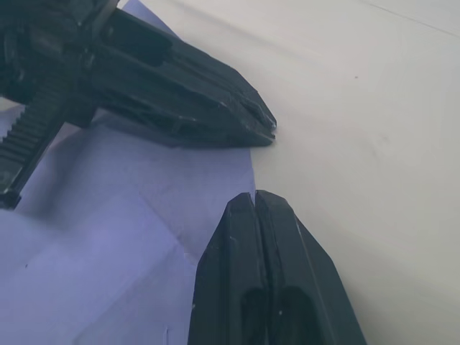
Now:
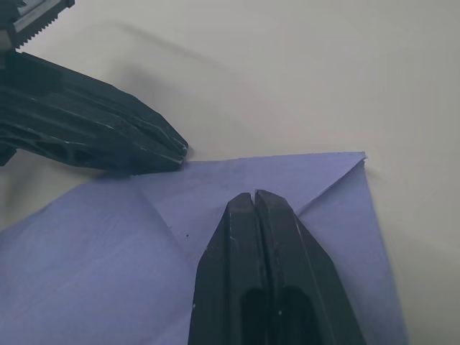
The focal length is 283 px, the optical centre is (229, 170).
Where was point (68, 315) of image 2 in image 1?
out of view
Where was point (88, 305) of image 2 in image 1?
out of view
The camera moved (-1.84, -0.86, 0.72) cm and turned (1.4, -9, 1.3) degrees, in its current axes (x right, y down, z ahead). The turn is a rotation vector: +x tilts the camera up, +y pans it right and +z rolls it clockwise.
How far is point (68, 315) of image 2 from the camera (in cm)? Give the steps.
Same point in image 1: out of view, so can't triangulate
Depth: about 8.7 cm
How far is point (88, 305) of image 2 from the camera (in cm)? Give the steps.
Same point in image 1: out of view, so can't triangulate
Depth: about 8.8 cm
